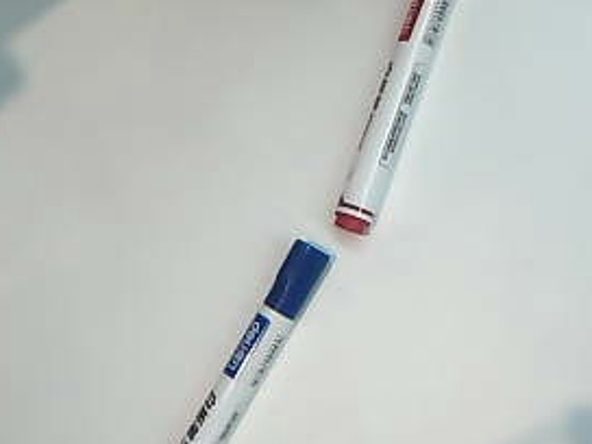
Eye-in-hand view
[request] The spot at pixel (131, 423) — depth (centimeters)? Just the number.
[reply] 42.8
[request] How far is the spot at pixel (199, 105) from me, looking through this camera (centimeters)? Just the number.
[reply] 44.6
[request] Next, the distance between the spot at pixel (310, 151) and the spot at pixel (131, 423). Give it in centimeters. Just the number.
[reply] 14.2
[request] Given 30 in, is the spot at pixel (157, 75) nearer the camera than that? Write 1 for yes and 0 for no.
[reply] 1
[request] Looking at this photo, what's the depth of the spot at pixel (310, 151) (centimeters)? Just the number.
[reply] 43.0
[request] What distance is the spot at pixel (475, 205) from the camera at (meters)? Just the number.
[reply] 0.408
